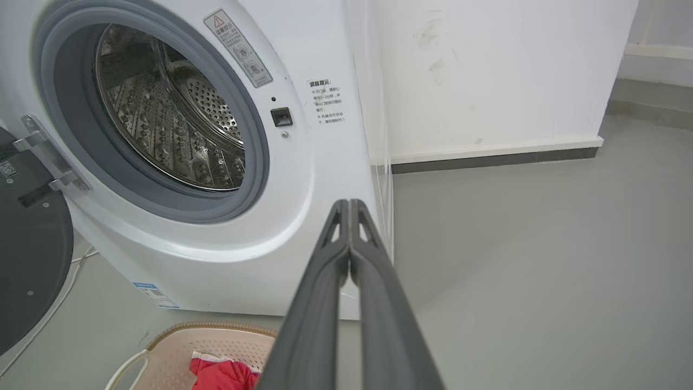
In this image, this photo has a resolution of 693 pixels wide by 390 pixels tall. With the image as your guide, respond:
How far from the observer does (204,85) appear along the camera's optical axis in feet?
2.41

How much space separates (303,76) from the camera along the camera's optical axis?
0.27 metres

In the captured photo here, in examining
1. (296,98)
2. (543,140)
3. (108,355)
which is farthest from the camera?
(543,140)

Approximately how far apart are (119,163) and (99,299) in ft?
2.06

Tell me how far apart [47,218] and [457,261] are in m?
0.82

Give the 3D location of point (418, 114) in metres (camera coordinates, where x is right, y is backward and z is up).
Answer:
(0.244, -0.873, 0.253)

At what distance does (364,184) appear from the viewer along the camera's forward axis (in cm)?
34.0

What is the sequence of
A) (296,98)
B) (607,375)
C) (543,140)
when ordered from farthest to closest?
(543,140) > (607,375) > (296,98)

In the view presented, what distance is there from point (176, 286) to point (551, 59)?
1119 millimetres

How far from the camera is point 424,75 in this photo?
799 mm

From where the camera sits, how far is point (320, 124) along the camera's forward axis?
29.8cm

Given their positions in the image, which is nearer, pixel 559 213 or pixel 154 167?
pixel 154 167

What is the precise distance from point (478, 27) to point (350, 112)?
651 millimetres

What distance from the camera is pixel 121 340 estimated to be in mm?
663

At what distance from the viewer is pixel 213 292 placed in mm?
578

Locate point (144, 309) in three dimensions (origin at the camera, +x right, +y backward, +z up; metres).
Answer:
(-0.556, -0.727, -0.333)

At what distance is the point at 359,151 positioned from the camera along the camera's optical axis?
0.31 meters

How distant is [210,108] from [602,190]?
1157 millimetres

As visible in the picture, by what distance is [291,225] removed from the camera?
1.404 feet

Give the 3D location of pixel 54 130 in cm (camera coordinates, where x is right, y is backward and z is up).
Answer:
(-44.5, -39.1, 9.3)

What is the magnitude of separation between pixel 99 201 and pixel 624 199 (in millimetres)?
1243

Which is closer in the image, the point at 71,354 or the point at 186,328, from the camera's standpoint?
the point at 186,328

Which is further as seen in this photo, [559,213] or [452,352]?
[559,213]
